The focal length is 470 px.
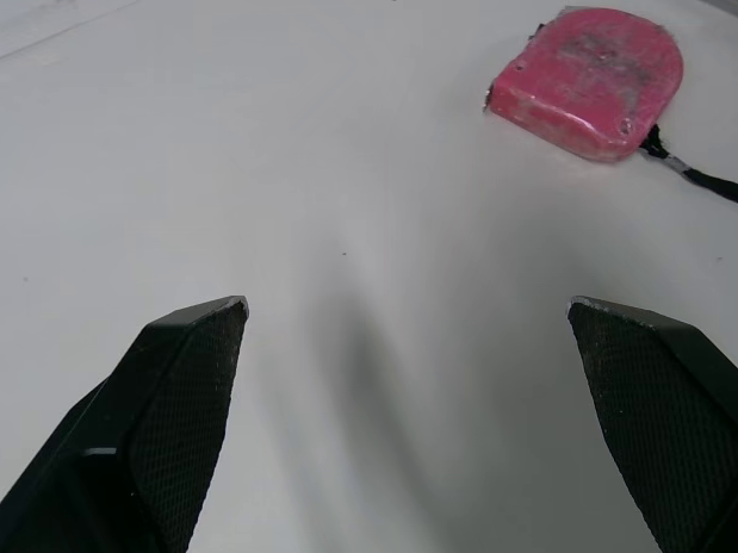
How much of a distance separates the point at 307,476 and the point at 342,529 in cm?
1.9

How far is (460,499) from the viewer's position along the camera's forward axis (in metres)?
0.137

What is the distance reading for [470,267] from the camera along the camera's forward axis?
16.7 centimetres

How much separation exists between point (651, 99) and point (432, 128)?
0.080m

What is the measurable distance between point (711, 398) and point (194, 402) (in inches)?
2.89

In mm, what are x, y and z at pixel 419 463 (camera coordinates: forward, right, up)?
(144, 15, -57)

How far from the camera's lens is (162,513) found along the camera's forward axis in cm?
6.3

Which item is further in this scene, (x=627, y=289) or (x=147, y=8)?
(x=147, y=8)

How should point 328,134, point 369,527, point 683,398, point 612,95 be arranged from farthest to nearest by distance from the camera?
point 328,134 → point 612,95 → point 369,527 → point 683,398

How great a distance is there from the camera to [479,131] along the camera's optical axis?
7.41 inches

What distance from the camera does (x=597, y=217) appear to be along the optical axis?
0.551 ft

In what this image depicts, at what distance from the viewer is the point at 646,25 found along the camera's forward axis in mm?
184

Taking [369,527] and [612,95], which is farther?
[612,95]

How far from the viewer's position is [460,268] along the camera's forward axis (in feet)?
0.549

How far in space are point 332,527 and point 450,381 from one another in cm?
5.7

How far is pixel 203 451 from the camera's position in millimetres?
76

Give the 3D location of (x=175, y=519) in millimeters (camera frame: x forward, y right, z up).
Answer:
(67, -28, -35)

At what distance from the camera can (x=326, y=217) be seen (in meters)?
0.184

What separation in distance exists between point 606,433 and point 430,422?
6.8 cm

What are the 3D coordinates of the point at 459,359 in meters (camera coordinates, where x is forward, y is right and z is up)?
(0.154, 0.029, -0.027)

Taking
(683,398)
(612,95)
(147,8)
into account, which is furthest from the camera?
(147,8)

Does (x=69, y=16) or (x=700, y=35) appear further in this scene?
(x=69, y=16)

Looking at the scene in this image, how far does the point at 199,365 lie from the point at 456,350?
0.322 feet
